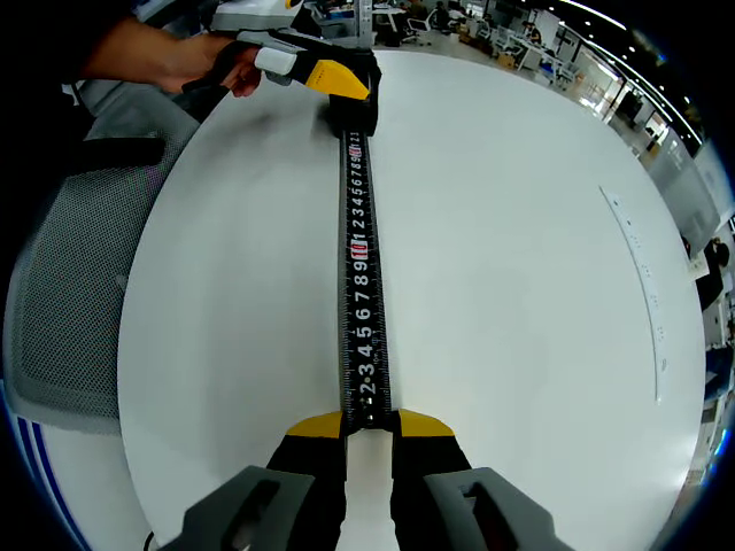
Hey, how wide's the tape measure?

Roughly 2.2cm.

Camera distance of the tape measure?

Roughly 11.8cm.

